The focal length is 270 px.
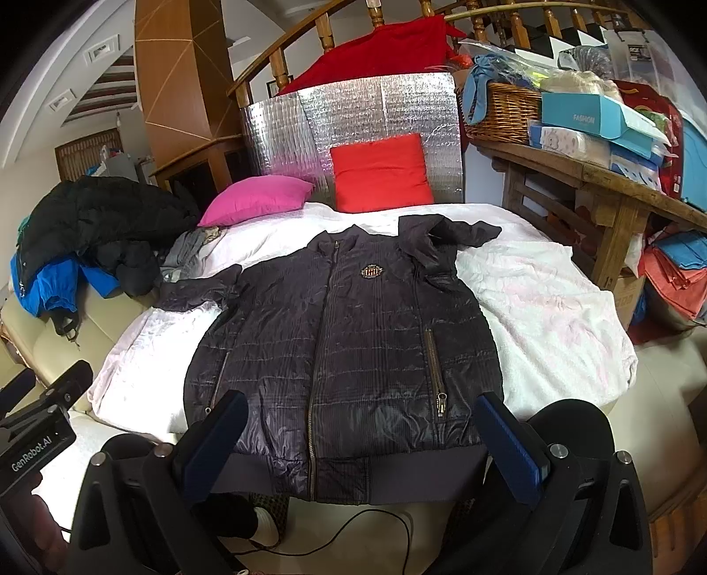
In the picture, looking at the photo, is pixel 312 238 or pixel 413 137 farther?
pixel 413 137

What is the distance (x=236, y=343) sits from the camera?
0.458 m

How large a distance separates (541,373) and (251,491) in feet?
1.550

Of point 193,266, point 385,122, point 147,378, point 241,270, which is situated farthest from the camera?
point 385,122

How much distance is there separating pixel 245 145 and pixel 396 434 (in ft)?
4.477

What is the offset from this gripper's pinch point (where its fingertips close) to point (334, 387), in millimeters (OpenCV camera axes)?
(-31, 67, 230)

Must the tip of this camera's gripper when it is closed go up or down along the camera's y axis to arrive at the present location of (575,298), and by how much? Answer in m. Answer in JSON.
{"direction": "up", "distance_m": 0.061}

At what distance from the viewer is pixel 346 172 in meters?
1.058

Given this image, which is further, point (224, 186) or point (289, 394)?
point (224, 186)

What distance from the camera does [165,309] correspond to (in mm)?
665

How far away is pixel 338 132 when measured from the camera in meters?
1.039

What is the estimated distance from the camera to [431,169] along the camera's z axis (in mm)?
1106

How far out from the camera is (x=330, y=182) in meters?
1.196

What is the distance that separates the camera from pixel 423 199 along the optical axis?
1.000 m

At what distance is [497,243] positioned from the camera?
2.006 feet

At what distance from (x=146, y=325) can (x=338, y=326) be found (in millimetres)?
613

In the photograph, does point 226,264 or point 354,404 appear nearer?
point 354,404

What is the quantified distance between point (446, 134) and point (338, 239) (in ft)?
2.578

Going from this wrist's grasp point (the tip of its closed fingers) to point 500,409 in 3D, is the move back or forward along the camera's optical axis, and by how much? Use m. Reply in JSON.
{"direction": "back", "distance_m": 0.037}

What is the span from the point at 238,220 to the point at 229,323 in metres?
0.523

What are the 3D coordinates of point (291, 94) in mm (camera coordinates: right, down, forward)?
(-294, -967, 910)

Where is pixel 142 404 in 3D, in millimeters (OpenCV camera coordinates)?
(-456, 199, 420)

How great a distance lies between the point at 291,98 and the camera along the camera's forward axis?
3.028 feet

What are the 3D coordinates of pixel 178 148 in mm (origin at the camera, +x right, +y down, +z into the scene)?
(-814, -739, 879)

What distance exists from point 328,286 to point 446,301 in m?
0.243

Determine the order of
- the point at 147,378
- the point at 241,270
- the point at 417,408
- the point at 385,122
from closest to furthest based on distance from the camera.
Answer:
1. the point at 417,408
2. the point at 147,378
3. the point at 241,270
4. the point at 385,122

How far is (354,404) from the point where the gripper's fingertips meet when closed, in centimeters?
22.2
